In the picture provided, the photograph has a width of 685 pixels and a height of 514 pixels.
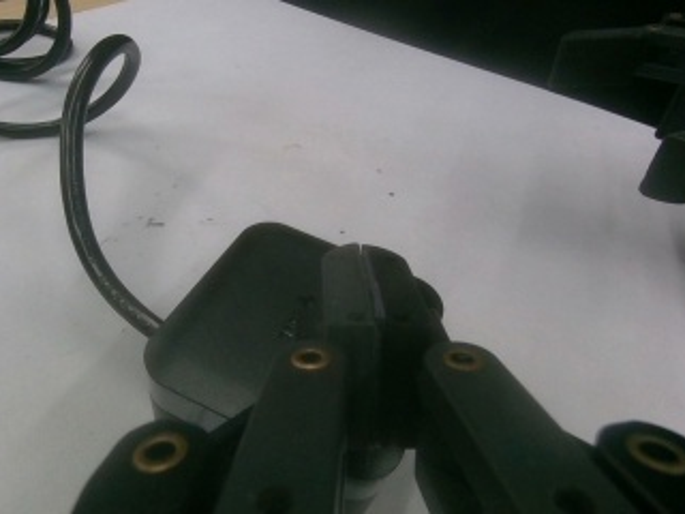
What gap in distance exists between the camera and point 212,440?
6.0 cm

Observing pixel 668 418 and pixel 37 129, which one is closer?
pixel 668 418

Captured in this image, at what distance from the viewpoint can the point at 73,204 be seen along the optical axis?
0.146m

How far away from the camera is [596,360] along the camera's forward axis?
201mm

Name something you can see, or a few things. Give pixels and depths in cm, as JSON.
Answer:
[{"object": "box lid", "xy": [225, 322], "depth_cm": 10.6}]

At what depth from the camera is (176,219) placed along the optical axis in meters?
0.209

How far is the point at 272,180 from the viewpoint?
24.4cm

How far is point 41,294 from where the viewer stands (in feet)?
0.547

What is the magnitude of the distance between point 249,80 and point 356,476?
0.990 feet

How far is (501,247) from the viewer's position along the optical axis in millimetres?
243

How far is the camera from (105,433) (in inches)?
5.40

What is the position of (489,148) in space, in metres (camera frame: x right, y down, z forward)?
(0.097, -0.072, 0.315)

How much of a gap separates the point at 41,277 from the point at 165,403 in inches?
4.34

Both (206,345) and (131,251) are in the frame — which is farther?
(131,251)

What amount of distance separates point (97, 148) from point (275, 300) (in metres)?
0.178

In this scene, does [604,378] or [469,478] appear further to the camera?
[604,378]

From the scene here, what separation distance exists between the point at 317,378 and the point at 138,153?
0.213 m

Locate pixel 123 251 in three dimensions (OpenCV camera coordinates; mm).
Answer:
(-92, -2, 189)
